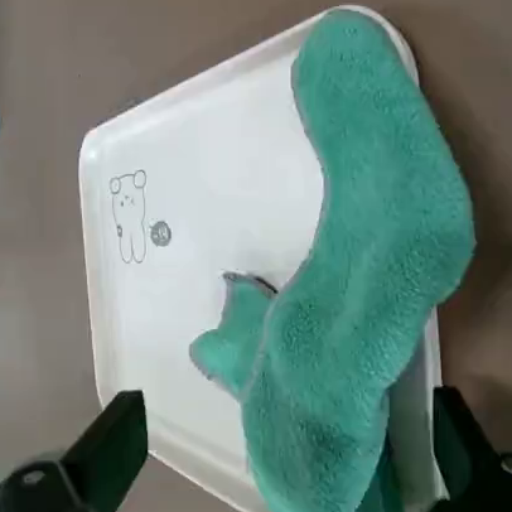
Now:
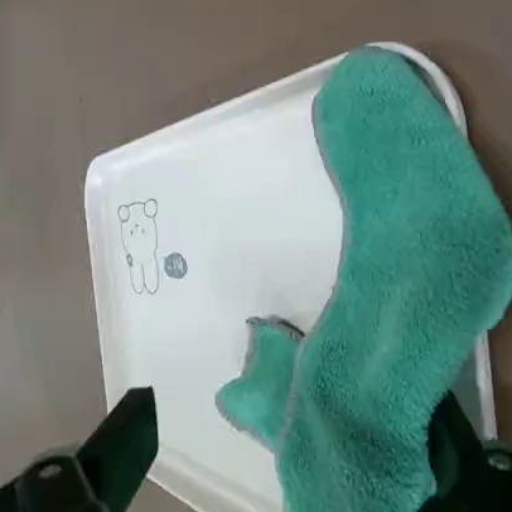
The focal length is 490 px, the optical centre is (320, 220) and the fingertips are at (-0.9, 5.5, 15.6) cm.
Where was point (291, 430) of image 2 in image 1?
[257, 382]
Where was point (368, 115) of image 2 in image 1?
[339, 80]
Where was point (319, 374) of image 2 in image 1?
[286, 330]
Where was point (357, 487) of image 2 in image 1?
[309, 435]
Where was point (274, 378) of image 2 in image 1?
[246, 332]
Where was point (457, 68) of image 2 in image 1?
[416, 32]
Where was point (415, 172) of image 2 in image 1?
[381, 139]
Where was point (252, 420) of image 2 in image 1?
[223, 371]
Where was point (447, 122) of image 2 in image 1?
[409, 89]
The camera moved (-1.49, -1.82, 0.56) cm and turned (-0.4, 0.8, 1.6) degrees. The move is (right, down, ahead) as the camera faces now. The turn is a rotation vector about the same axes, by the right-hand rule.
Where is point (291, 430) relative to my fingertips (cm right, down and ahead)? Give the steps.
In image 1: (257, 382)
Lens distortion: small
With the camera's turn undone = (257, 382) rotated by (0.4, -0.8, -1.6) degrees = (255, 380)
Parallax in y = 380 − 430 = -50 px
Pixels from centre = 380 − 220 = 160 px
Depth = (focal length × move down − pixels from centre × move ahead) / parallax = (490 × (-1.82) − 160 × 0.56) / (-50) = (-891.8 − 89.6) / (-50) = -981.4 / (-50) = 19.6 cm
Right of the camera = (x − centre x) × depth / focal length = (291 − 320) × 19.6 / 490 = -1.2 cm
Down from the camera = (y − centre y) × depth / focal length = (430 − 220) × 19.6 / 490 = 8.4 cm
Offset = (right, down, depth) − fingertips = (-1.2, 8.4, 19.6) − (-0.9, 5.5, 15.6) = (-0.3, 2.9, 4.0) cm
Would closing now pinch that exact spot? no
